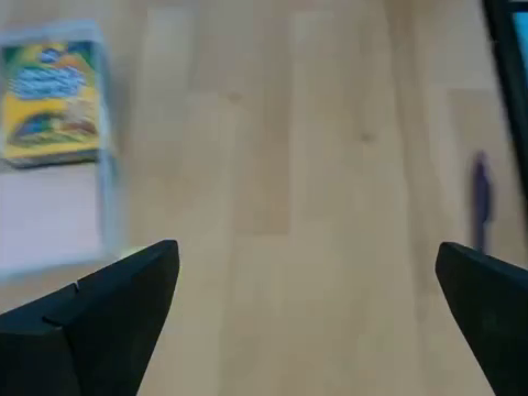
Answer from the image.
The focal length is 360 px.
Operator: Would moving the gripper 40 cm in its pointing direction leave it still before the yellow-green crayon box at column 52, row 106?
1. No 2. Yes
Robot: 1
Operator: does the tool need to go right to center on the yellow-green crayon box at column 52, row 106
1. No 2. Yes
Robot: 1
